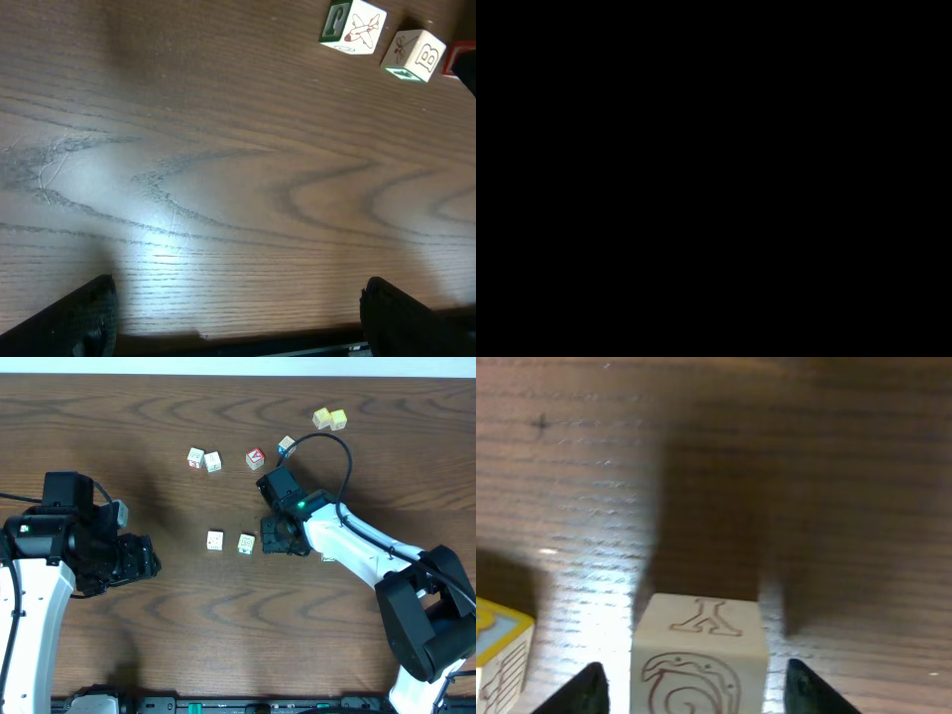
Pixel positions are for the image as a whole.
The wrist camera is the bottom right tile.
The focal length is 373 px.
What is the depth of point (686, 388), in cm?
9.4
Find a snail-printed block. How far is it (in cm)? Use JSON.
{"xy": [698, 667], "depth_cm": 8.6}
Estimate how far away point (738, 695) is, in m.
0.086
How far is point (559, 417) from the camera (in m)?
0.099
